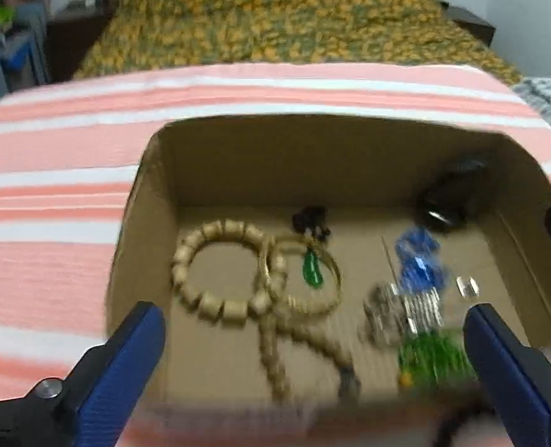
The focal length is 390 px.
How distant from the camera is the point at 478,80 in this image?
1.941ft

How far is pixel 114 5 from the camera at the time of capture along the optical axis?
1.796 m

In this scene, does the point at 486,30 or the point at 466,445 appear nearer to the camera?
the point at 466,445

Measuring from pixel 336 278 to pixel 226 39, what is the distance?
135.5 centimetres

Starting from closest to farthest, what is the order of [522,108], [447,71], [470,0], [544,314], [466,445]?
[466,445] → [544,314] → [522,108] → [447,71] → [470,0]

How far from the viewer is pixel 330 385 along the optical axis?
23.7cm

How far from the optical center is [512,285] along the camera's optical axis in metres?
0.281

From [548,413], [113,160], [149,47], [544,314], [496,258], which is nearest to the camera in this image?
[548,413]

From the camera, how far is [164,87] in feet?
1.656

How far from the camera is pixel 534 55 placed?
187.3 cm

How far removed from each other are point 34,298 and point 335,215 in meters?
0.269

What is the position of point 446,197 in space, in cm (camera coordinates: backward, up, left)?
(-33.6, 2.3, -15.8)

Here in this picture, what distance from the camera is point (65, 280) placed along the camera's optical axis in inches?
11.20

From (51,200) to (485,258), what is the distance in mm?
417

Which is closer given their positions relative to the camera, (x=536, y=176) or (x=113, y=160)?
(x=536, y=176)

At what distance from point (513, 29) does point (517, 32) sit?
47 millimetres

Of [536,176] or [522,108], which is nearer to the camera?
[536,176]

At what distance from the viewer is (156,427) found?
0.215 m

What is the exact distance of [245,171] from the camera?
0.315 metres

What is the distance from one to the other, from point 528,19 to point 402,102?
2.269 m

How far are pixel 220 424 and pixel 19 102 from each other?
1.787 feet

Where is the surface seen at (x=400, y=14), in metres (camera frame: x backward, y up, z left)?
(-1.696, 1.061, -0.621)

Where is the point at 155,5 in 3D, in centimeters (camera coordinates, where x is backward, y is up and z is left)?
(-156.7, 101.2, 58.9)
